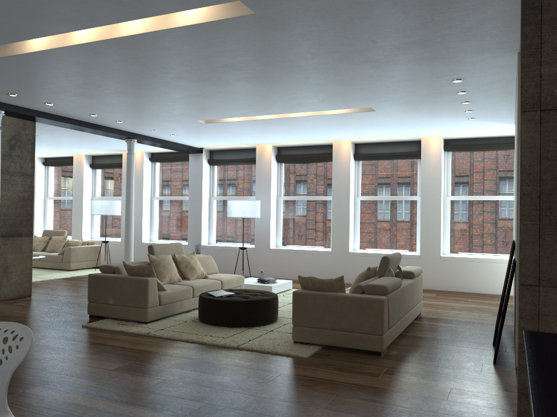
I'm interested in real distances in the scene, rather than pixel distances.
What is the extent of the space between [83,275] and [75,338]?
6.02 meters

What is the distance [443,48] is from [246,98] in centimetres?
291

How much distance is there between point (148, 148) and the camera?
1230cm

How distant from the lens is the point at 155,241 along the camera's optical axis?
1315cm

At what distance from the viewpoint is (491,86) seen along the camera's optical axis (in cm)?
610

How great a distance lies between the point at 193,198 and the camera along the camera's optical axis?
12.3 metres

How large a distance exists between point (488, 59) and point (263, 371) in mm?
3730

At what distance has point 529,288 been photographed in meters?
2.92

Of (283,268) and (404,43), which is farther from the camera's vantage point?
(283,268)

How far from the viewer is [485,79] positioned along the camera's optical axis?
228 inches

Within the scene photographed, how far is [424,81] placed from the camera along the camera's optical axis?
19.4 ft

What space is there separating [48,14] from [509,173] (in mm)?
8515

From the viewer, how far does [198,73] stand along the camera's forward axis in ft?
18.7

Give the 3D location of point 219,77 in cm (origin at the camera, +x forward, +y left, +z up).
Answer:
(585, 68, 152)

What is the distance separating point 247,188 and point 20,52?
7.32 metres

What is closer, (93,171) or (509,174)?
(509,174)

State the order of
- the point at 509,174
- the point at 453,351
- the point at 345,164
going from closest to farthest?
the point at 453,351, the point at 509,174, the point at 345,164

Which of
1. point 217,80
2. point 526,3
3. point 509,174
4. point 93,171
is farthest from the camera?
point 93,171

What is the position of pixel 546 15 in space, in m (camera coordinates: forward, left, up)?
(2.91, -1.54, 1.11)

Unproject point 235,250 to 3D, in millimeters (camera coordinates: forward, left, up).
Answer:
(11783, 1011, -984)

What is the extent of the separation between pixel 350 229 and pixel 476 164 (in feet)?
9.19

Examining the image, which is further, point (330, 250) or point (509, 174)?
point (330, 250)

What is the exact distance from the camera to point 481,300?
8.79m
